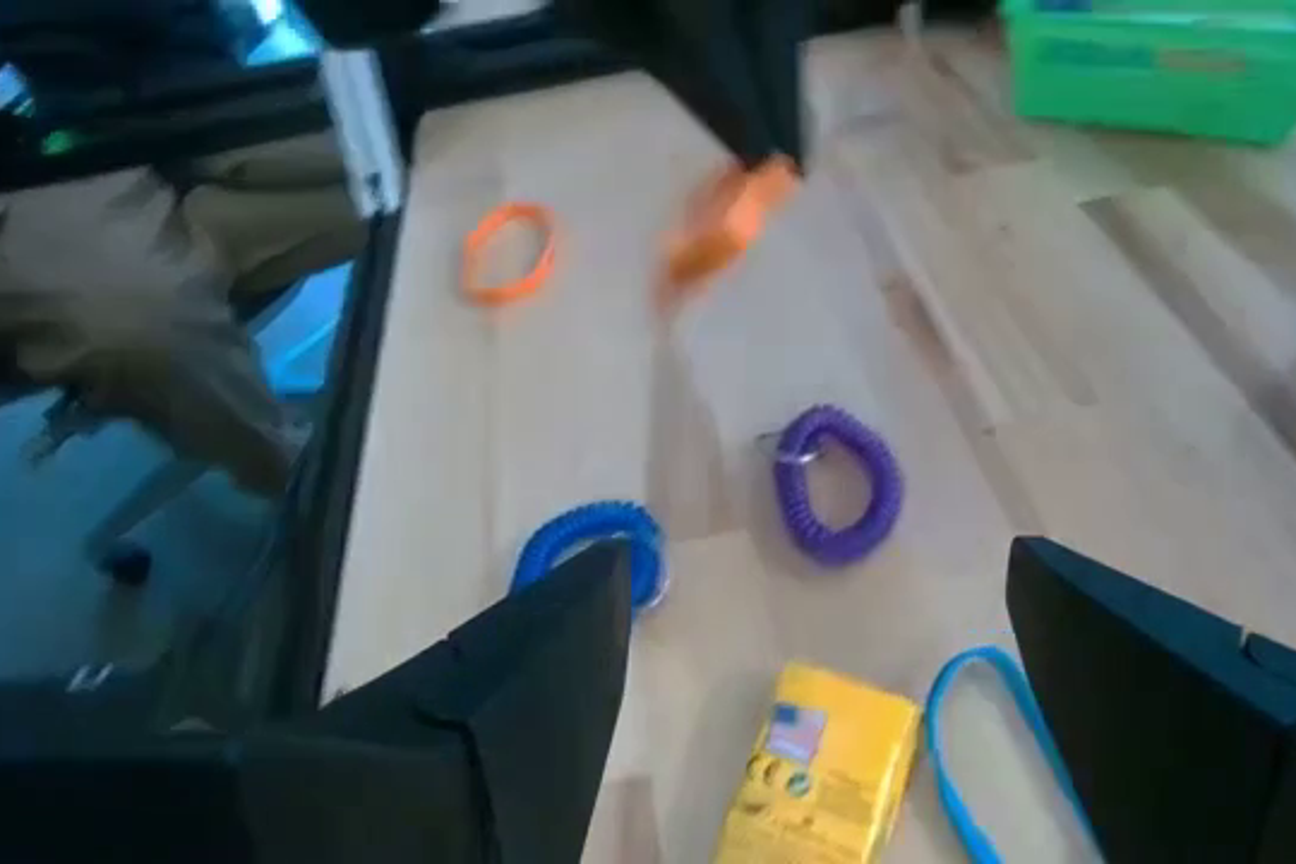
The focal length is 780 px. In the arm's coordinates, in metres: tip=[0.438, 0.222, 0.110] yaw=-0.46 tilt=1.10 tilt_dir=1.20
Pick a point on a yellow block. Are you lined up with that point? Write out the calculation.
Yellow block: at (817, 757)
Spot straight below the gripper: (879, 797)
Offset right in the picture ~ -0.014 m
Offset up in the picture ~ 0.010 m
Picture right, in the arm's axes = (cos(yaw), sin(yaw)) = (cos(-0.46), sin(-0.46)) = (0.896, -0.444)
Picture up, in the arm's axes = (-sin(yaw), cos(yaw)) = (0.444, 0.896)
Move = offset right * picture right + offset up * picture up = -0.014 * (0.896, -0.444) + 0.010 * (0.444, 0.896) = (-0.008, 0.015) m
New position = tip + move = (0.438, 0.222) + (-0.008, 0.015) = (0.430, 0.237) m
Length of the move = sqrt((-0.008)**2 + 0.015**2) = 0.017 m
Lined up (within 0.02 m)? 0.017 < 0.02, so yes
